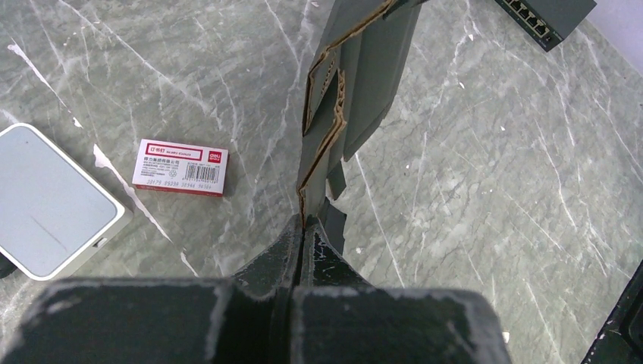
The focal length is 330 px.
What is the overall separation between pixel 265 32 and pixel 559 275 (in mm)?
391

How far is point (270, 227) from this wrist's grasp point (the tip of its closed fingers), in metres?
0.137

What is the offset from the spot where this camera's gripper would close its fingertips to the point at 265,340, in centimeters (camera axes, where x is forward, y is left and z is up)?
(-9.7, 0.3, -0.8)

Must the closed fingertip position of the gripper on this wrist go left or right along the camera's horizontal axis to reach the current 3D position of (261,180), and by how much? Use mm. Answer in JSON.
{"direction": "left", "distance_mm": 46}

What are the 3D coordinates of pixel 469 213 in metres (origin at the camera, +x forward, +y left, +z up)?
(0.328, -0.150, -0.030)

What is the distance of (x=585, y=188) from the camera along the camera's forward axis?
373 mm

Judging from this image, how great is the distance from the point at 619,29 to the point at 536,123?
0.235 m

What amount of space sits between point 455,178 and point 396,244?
98 mm

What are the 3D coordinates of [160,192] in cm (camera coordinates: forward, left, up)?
(26.7, 13.1, -0.7)

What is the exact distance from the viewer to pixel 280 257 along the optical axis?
94mm

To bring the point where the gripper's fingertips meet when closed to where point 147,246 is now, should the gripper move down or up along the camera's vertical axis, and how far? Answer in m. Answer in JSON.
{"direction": "down", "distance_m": 0.031}

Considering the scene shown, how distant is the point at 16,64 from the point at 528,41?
0.550 meters

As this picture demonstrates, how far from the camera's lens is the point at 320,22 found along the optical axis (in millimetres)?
350

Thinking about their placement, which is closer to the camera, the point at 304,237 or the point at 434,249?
the point at 304,237

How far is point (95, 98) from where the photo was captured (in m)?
0.275

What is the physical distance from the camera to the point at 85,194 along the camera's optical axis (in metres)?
0.234

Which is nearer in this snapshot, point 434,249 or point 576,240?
point 434,249

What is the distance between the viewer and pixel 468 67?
38.3cm

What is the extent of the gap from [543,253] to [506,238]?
0.046m

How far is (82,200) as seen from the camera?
0.233m

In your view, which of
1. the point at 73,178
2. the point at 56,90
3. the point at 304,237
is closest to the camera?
the point at 304,237

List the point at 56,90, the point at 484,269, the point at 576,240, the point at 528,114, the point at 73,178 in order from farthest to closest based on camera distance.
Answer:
the point at 528,114 → the point at 576,240 → the point at 484,269 → the point at 56,90 → the point at 73,178

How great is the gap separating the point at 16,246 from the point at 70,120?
0.107 m

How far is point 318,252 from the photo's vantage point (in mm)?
99

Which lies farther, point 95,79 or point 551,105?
point 551,105

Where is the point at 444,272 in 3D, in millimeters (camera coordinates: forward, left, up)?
(305, -116, -83)

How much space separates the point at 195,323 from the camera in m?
0.032
